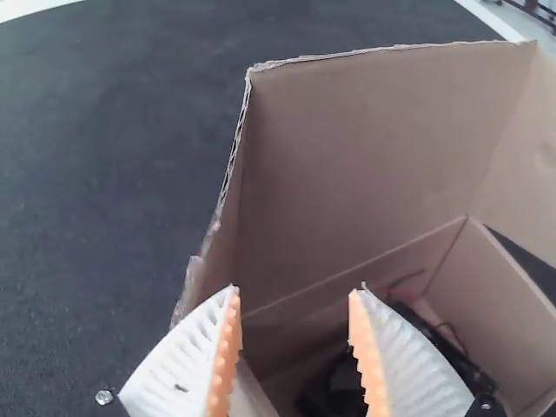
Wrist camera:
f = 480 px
**Question:** Next: point (142, 122) or point (18, 168), which is closer to the camera?
A: point (142, 122)
B: point (18, 168)
**Answer:** B

**Question:** Depth comparison between point (109, 148) and point (91, 43): which is farther?
A: point (109, 148)
B: point (91, 43)
**Answer:** B

**Question:** What depth would a depth sensor at the camera report for point (174, 141)?
A: 27.9 cm
B: 41.4 cm
**Answer:** B

**Question:** How far off is point (121, 99) from point (109, 148)?
A: 0.7 cm
B: 7.8 cm
C: 1.6 cm
D: 3.5 cm
**Answer:** B

**Question:** I'm wondering how far point (91, 43) is from point (174, 141).
A: 124.9 cm
B: 41.3 cm
C: 23.7 cm
D: 71.8 cm
**Answer:** C

**Question:** In terms of distance to the camera, which is greater: point (63, 340) or point (121, 99)?
A: point (63, 340)
B: point (121, 99)
**Answer:** B

**Question:** need distance point (18, 168) to point (142, 122)
A: 7.7 cm
B: 22.8 cm
C: 13.2 cm
**Answer:** C

